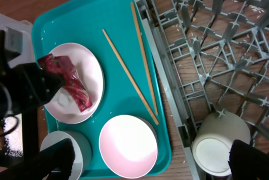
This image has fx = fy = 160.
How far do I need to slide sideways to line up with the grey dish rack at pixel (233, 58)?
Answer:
140 millimeters to the right
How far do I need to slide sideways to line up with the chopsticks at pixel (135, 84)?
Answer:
35 millimeters to the left
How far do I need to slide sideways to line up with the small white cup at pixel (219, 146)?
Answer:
80 millimeters to the right
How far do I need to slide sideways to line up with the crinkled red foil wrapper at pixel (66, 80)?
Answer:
178 millimeters to the left
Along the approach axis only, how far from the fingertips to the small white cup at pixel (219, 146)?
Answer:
77 millimeters
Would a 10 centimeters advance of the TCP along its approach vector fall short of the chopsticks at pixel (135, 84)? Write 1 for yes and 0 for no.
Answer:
1
